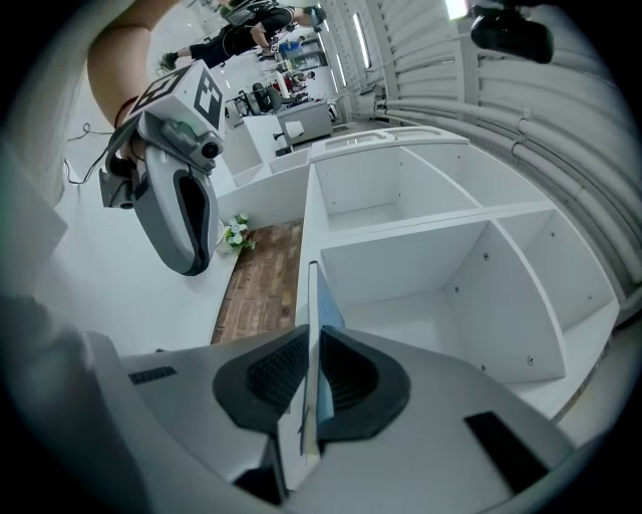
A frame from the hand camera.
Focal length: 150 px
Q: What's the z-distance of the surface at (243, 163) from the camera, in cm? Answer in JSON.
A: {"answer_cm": 122.0}
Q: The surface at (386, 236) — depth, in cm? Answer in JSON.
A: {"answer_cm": 20.4}
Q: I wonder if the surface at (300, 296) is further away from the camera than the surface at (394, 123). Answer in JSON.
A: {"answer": false}
